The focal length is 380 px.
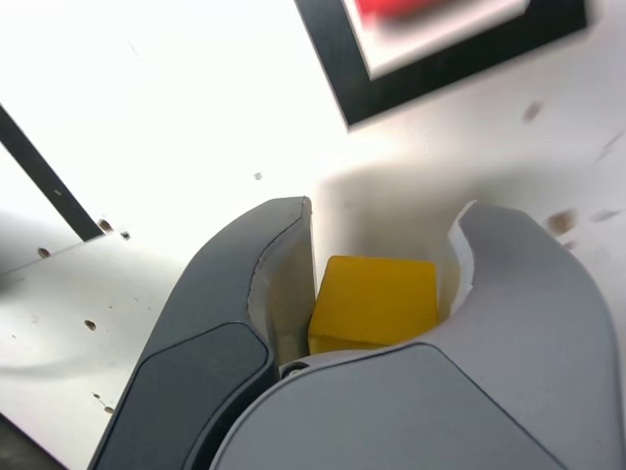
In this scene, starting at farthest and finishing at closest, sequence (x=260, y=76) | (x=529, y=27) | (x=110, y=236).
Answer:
(x=110, y=236), (x=260, y=76), (x=529, y=27)

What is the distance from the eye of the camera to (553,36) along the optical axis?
0.458 feet

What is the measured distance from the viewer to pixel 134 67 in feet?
0.588

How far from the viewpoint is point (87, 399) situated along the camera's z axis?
0.357 meters

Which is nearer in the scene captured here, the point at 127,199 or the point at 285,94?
the point at 285,94

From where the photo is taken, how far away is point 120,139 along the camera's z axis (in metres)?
0.202

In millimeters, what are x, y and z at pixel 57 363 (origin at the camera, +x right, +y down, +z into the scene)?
(-224, 113, 335)

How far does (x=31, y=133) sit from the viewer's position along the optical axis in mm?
212

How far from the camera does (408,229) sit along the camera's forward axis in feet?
0.634

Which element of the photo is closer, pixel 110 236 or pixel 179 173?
pixel 179 173

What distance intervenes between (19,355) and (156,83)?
308mm

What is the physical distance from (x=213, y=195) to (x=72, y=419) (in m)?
0.335

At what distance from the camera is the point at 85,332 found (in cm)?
30.0

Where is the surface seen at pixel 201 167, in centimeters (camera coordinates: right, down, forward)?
(-5.7, -3.5, 20.0)

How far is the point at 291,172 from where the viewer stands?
0.626 ft

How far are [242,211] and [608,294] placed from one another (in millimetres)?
191

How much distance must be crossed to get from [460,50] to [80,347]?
13.39 inches

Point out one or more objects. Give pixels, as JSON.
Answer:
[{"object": "small matte yellow cube", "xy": [377, 305]}, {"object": "red block", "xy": [391, 5]}]
